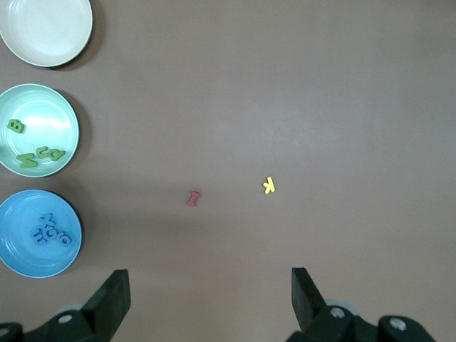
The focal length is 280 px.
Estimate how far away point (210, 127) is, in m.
0.602
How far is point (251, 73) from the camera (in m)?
0.591
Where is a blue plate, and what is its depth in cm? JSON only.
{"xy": [40, 226], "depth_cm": 61.8}
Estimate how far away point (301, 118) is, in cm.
59.6
